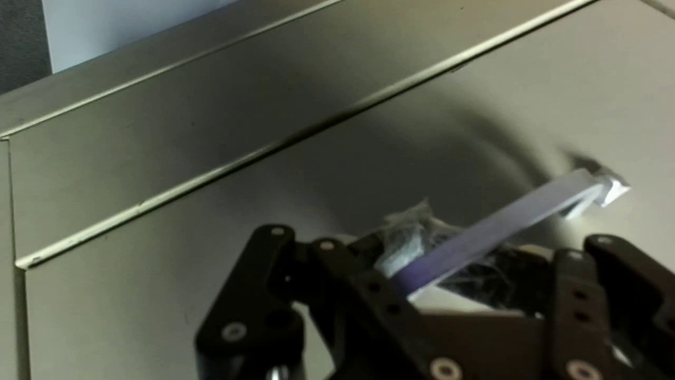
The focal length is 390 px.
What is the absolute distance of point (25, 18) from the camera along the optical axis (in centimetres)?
95.8

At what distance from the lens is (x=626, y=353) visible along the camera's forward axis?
0.099 meters

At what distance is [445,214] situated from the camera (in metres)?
0.159

